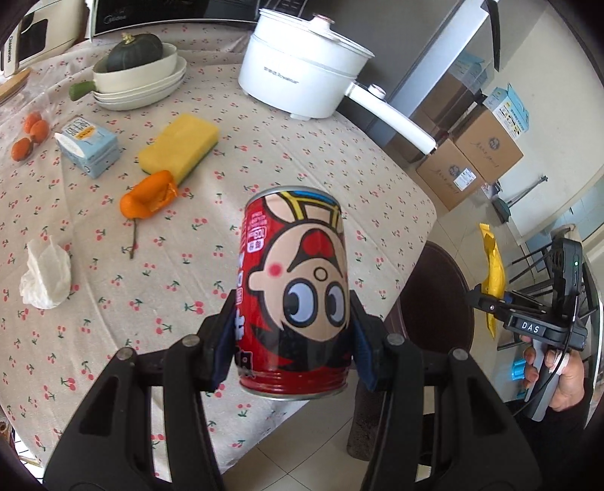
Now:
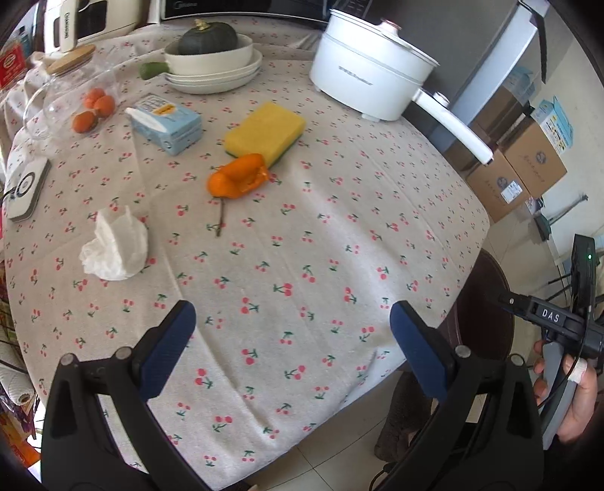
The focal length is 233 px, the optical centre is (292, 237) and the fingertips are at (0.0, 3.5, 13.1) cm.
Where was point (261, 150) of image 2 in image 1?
[171, 165]
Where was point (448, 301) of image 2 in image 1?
[385, 305]
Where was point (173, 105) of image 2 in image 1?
[93, 127]
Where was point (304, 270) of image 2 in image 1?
[215, 286]
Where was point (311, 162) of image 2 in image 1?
[225, 172]
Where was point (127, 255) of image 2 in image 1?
[52, 284]
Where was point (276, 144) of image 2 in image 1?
[185, 158]
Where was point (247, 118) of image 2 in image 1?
[162, 132]
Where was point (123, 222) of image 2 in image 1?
[50, 252]
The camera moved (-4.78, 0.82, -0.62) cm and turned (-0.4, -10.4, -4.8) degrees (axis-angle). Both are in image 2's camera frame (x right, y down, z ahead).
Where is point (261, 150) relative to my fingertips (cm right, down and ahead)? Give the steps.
In image 1: (171, 165)
Lens distortion: too large to triangulate
Depth by eye ≈ 23.4 cm
Right of the camera ≈ -3.2 cm
Down from the camera ≈ -9.3 cm
From the fingertips = (right, down, depth) - fingertips = (-3.2, -9.3, 23.4) - (0.0, 3.5, 13.1) = (-3.2, -12.8, 10.3) cm
Between the fingers? no
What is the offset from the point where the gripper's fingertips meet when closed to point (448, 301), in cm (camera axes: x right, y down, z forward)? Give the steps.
In image 1: (385, 305)
Lens distortion: too large to triangulate
Depth by eye ≈ 22.6 cm
Right of the camera ≈ 18.9 cm
Down from the camera ≈ 7.7 cm
From the fingertips = (right, down, depth) - fingertips = (18.9, 7.7, 22.6) - (0.0, 3.5, 13.1) = (18.9, 4.2, 9.5) cm
Between the fingers? no
